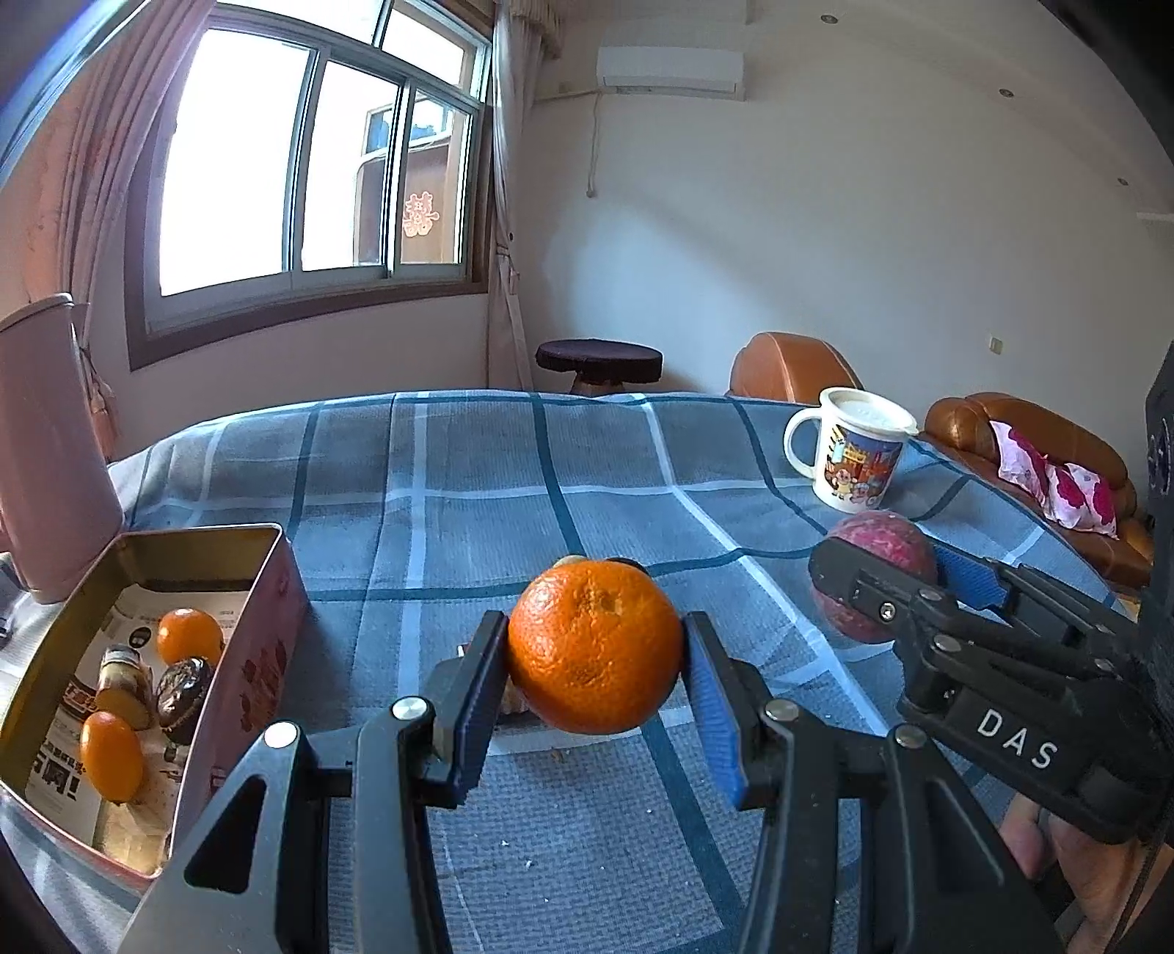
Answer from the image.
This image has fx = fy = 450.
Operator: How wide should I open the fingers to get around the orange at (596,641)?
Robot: Around 43 millimetres across.
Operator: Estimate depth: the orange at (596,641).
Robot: I'd estimate 99 millimetres.
